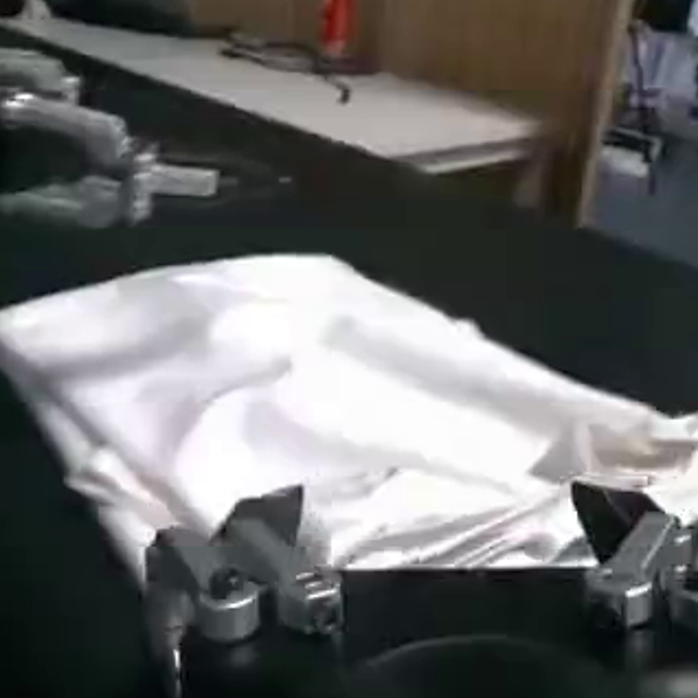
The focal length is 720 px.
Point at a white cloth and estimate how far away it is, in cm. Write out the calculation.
Pixel: (222, 380)
Endpoints: (34, 412), (655, 412)
Size in pixels = 655 - 34 = 621 px
Physical size: about 29.0 cm
Distance = focal length * physical size / size in pixels = 720 * 29.0 / 621 = 33.6 cm
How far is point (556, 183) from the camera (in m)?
1.353
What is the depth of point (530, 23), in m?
1.535
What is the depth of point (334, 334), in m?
0.385
